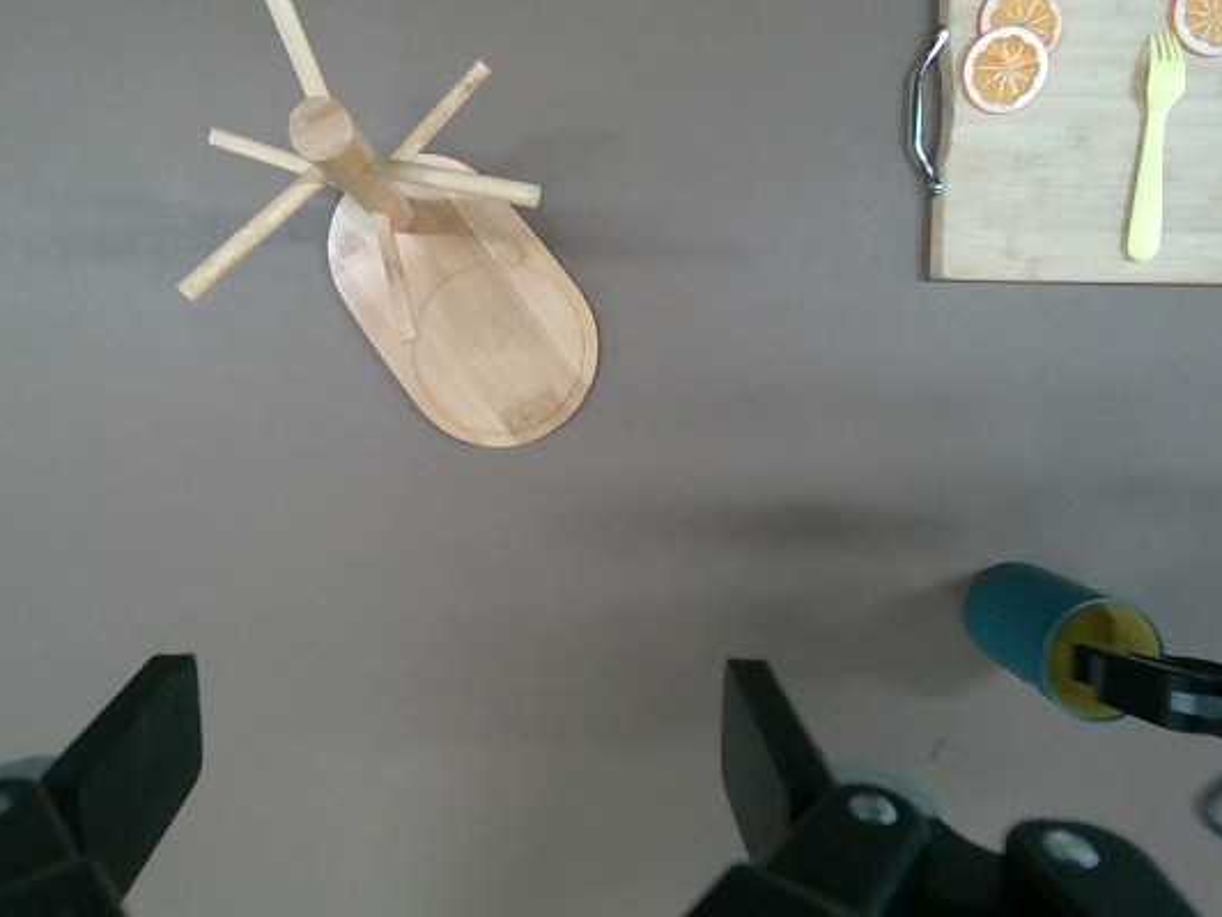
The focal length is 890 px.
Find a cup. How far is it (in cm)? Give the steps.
Pixel: (1027, 617)
Edge pixels: (1027, 681), (1087, 586)
Size in the image = √((1087 - 1027)² + (681 - 586)²) = 112 px
Physical size ≈ 7.3 cm
Distance from the camera = focal length × physical size / size in the image = 890 × 7.3 / 112 = 58.0 cm
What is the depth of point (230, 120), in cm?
61.4
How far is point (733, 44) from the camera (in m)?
0.624
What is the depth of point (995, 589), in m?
0.634
